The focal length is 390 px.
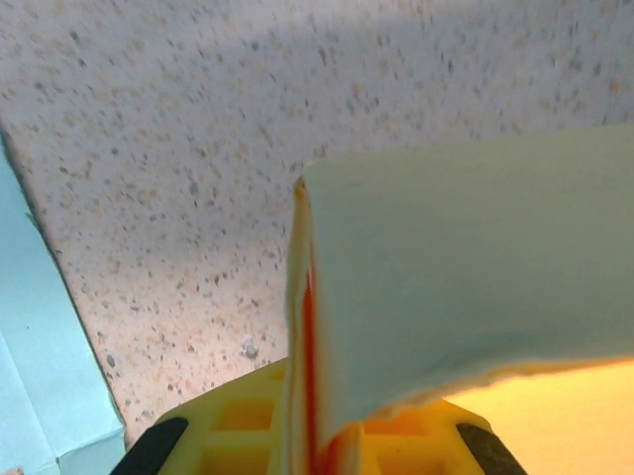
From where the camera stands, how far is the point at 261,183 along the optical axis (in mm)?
158

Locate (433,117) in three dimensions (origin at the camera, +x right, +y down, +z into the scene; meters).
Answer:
(0.045, -0.046, 0.148)

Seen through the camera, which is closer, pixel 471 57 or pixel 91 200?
pixel 471 57

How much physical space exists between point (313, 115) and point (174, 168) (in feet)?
0.204

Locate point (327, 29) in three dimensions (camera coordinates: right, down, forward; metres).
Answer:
(0.004, -0.082, 0.151)

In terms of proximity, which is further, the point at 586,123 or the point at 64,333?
the point at 64,333

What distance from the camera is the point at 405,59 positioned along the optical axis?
0.148 m

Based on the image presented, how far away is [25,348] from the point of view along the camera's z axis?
173 millimetres

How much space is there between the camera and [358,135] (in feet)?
0.499

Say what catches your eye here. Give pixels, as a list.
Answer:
- yellow paper box (466, 287)

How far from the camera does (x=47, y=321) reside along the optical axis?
17.1 cm

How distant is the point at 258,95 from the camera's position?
0.512 ft

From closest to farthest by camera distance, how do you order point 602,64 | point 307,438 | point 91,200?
point 307,438
point 602,64
point 91,200

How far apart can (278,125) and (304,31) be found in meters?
0.038

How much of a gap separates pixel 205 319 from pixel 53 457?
0.323 feet

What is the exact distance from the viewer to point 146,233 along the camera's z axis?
0.165 meters

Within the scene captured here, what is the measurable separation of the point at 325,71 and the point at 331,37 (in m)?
0.014

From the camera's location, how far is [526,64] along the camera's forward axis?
14.3 cm
